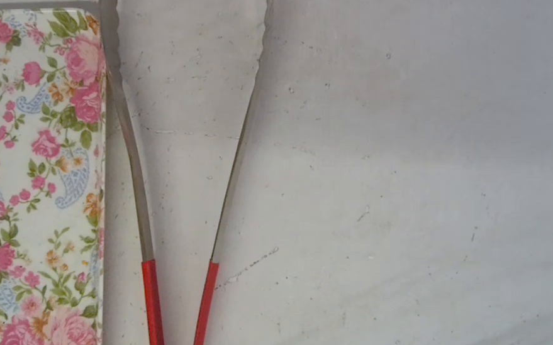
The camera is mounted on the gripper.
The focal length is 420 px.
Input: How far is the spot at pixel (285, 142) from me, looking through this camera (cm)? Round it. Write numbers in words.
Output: Thirty centimetres
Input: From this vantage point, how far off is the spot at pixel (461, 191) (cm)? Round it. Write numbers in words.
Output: Thirty-one centimetres
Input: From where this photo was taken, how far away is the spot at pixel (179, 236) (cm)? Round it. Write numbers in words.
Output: Twenty-eight centimetres
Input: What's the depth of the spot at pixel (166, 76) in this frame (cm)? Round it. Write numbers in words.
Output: Thirty centimetres
